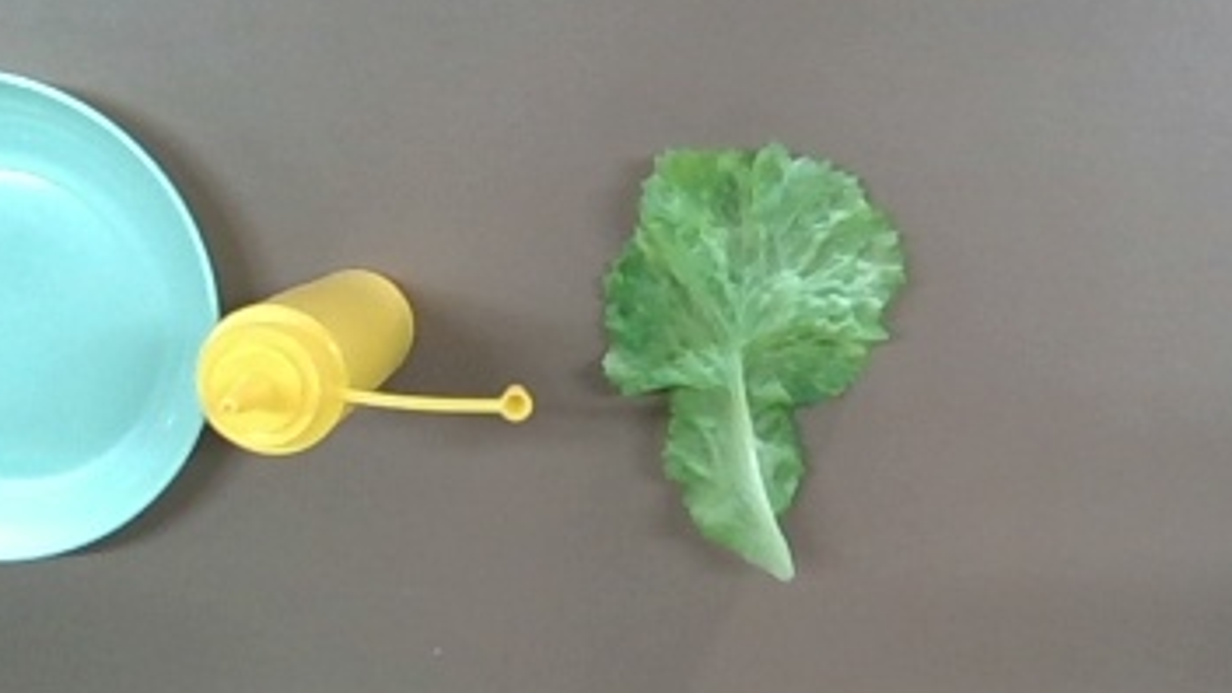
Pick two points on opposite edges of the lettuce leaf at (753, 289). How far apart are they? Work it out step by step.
Physical size ≈ 13.9 cm
Edge pixels: (677, 480), (806, 158)
Size in the image = √((806 - 677)² + (480 - 158)²) = 347 px
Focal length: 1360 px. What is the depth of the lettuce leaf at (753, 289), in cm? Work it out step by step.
Depth = focal length · physical size / size in the image = 1360 · 13.9 / 347 = 54.5 cm
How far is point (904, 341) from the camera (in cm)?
56.1
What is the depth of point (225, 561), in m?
0.580
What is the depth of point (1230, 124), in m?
0.543
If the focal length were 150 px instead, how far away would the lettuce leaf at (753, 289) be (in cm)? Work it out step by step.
Depth = focal length · physical size / size in the image = 150 · 13.9 / 347 = 6.0 cm
